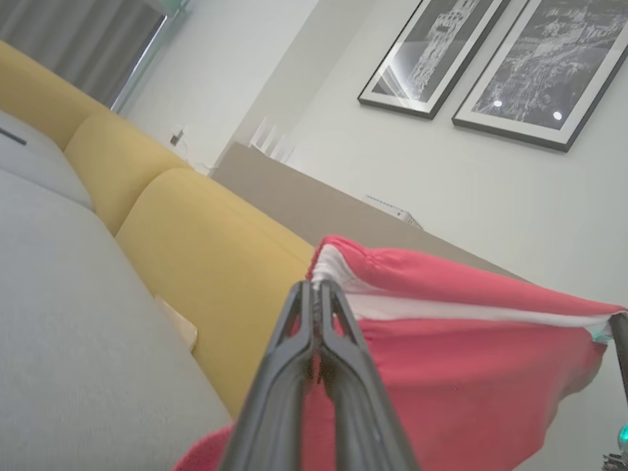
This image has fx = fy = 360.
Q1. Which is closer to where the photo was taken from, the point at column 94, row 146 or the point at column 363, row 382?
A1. the point at column 363, row 382

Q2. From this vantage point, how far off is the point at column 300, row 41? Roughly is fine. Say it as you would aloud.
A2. one hundred seventy-six centimetres

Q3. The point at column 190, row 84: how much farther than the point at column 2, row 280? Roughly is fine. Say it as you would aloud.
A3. one hundred seventy-one centimetres

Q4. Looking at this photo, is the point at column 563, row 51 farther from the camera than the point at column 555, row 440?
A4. yes

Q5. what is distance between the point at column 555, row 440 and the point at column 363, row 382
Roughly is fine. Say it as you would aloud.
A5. one hundred centimetres

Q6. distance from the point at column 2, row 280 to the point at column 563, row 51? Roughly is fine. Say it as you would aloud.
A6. one hundred sixty-five centimetres

